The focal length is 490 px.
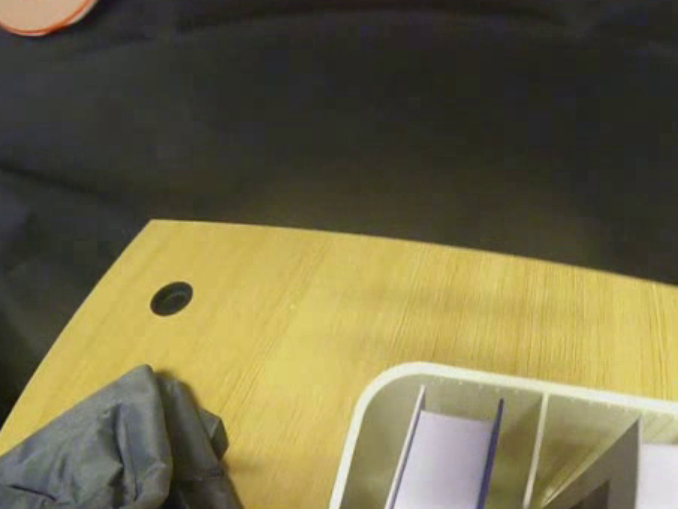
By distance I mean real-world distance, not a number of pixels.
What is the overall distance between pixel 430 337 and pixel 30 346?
82.0cm

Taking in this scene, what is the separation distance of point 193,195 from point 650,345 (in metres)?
0.574

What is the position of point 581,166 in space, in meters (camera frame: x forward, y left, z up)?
(0.388, -0.209, 0.099)

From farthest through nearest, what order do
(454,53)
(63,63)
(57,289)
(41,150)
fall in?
(57,289) → (41,150) → (63,63) → (454,53)

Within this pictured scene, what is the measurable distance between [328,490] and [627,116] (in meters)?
0.426

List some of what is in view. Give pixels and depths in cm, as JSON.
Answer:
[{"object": "table", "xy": [327, 319], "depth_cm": 49.7}]

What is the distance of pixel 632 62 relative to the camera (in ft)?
0.938

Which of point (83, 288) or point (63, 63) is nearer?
point (63, 63)

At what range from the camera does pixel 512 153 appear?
40.8cm

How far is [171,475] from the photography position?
29.9cm

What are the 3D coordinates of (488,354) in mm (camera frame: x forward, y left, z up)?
(424, -139, -102)

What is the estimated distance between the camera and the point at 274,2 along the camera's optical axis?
0.349 m

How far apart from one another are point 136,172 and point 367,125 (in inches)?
13.23

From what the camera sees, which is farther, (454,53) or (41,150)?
(41,150)

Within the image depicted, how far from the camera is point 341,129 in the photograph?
1.492ft

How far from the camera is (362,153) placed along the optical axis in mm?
474

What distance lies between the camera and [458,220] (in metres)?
0.510

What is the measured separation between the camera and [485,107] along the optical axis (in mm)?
378
